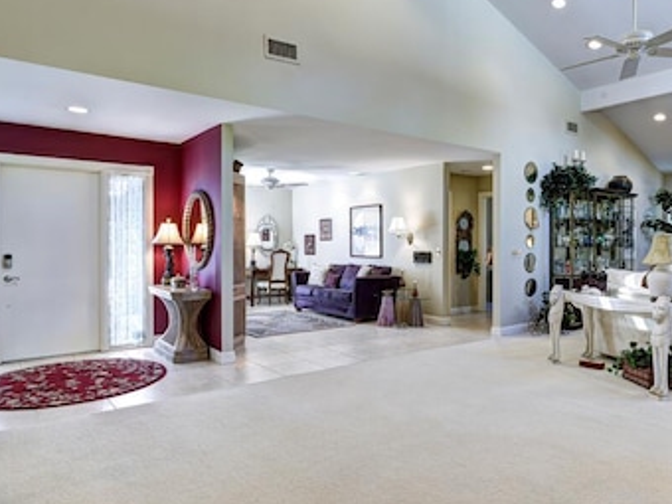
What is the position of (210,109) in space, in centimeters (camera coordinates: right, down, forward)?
(-114, -132, 520)

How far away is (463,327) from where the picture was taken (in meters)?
7.91

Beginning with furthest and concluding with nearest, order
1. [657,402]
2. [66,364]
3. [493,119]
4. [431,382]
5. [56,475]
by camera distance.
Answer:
[493,119] > [66,364] > [431,382] > [657,402] > [56,475]

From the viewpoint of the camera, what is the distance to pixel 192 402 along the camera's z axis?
14.1ft

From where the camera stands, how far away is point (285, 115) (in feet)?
17.7

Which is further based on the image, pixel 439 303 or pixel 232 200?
pixel 439 303

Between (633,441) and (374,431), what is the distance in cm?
164

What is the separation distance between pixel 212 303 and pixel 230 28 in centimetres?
276

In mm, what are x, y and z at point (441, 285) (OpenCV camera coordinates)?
(1704, 537, 8368)

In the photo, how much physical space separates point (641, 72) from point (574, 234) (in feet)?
8.38

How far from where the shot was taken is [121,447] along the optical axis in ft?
11.2

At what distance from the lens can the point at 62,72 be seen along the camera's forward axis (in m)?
4.24

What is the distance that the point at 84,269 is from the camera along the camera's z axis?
253 inches

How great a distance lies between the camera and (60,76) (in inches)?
171

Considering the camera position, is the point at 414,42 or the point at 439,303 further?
the point at 439,303

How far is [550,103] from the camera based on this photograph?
802cm

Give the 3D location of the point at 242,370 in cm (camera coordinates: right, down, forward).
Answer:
(-90, 118, 540)

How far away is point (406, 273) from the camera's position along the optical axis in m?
9.03

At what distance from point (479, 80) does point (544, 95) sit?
1524mm

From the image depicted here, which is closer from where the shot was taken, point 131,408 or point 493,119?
point 131,408

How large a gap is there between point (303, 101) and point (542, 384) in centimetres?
349

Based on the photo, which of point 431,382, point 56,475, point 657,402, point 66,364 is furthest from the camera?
point 66,364

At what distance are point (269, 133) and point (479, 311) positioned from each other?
5.24 meters
